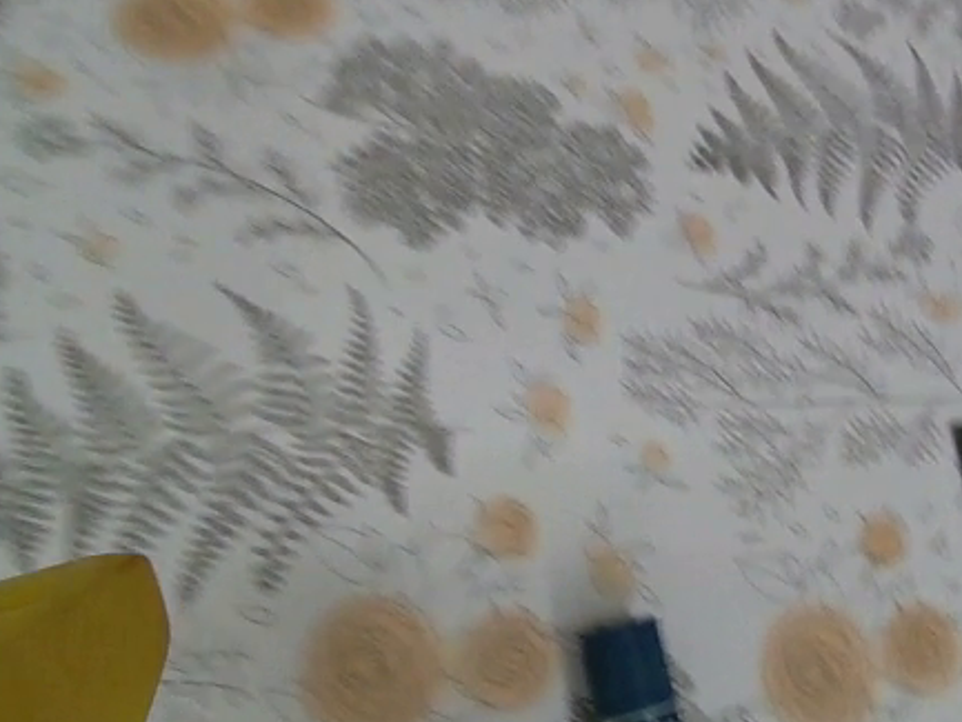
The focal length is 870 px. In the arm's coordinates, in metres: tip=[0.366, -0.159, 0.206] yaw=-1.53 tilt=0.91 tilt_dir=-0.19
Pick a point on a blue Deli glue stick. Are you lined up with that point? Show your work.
Blue Deli glue stick: pixel (627, 672)
Going straight down, the gripper lands at: (415, 638)
Error right in the image ≈ 0.060 m
Error up in the image ≈ -0.010 m
Image right, in the arm's axes = (cos(yaw), sin(yaw)) = (cos(-1.53), sin(-1.53)) = (0.041, -0.999)
Image up, in the arm's axes = (-sin(yaw), cos(yaw)) = (0.999, 0.041)
Move = error right * image right + error up * image up = 0.060 * (0.041, -0.999) + (-0.010) * (0.999, 0.041) = (-0.008, -0.060) m
Target = tip + move = (0.366, -0.159) + (-0.008, -0.060) = (0.358, -0.219) m
Distance to move = sqrt((-0.008)^2 + (-0.060)^2) = 0.061 m
Lined up (within 0.02 m)? 0.061 >= 0.02, so no
